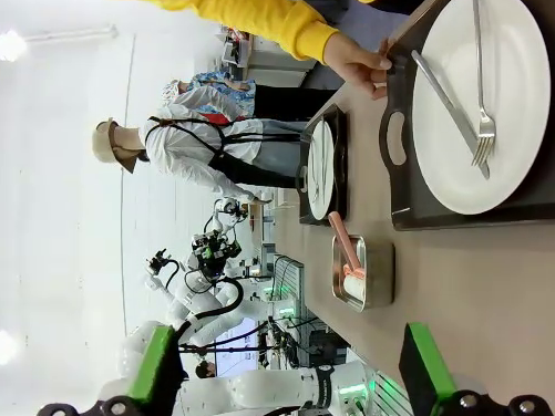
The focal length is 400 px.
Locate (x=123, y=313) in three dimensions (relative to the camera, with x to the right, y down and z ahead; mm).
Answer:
(-1862, 1248, 4465)

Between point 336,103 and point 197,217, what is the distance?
3.94 m

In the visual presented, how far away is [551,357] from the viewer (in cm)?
28.7

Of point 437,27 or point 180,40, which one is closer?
point 437,27

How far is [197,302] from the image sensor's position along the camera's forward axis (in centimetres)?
129.3

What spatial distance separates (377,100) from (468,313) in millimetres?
434

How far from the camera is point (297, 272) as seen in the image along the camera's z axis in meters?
2.26

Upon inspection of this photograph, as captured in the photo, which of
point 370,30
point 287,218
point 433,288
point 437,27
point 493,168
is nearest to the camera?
point 493,168

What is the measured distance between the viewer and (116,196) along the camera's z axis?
4.55 m

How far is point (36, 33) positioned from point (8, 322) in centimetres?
382.0

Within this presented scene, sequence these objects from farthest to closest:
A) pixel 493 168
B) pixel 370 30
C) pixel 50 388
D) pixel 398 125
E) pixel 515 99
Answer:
pixel 50 388
pixel 370 30
pixel 398 125
pixel 493 168
pixel 515 99

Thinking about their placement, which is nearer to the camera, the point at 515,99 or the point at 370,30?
the point at 515,99

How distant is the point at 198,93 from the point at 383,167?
1.36 meters

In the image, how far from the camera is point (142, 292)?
4.53m

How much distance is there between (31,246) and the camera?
429.7 centimetres

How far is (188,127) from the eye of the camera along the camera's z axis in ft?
5.35

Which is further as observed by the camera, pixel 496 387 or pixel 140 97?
pixel 140 97

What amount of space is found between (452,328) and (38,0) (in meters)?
5.48

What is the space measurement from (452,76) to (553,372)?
36.7 centimetres

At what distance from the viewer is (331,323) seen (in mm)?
981

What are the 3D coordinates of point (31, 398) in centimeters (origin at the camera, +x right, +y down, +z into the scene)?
(-321.1, 239.4, 406.2)

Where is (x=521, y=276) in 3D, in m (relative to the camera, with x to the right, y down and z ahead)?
(0.240, 0.066, 0.341)

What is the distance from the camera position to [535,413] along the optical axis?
0.08 metres
